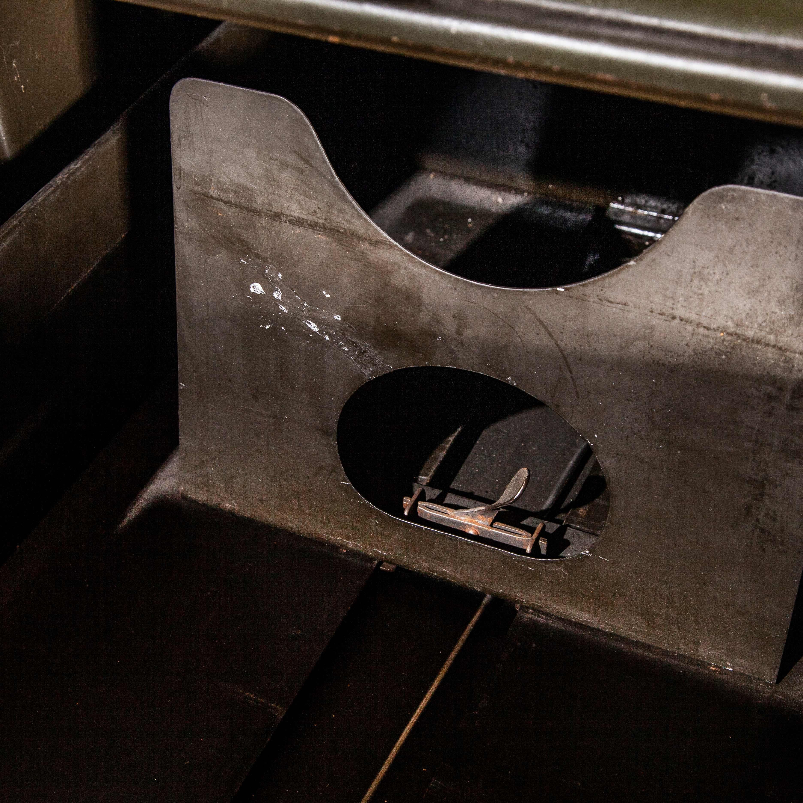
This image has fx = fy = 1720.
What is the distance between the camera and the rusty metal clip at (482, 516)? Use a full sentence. The distance between the lens and the rusty metal clip at (482, 516) is 0.930 meters.
